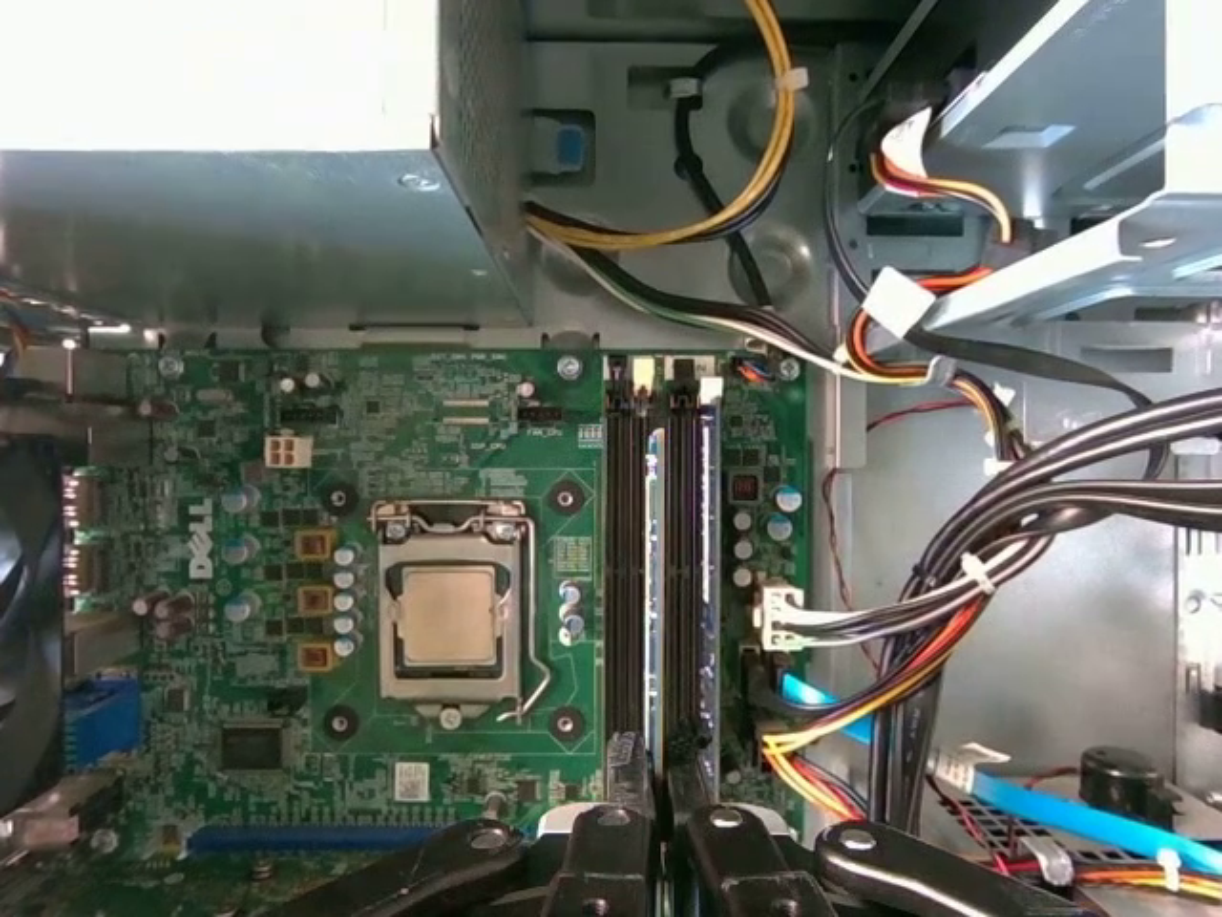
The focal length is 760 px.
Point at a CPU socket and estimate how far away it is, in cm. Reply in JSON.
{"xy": [455, 562], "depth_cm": 24.7}
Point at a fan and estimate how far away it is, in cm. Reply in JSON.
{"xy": [31, 501], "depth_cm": 19.2}
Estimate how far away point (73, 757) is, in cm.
22.3
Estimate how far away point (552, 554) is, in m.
0.252
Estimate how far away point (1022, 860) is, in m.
0.200
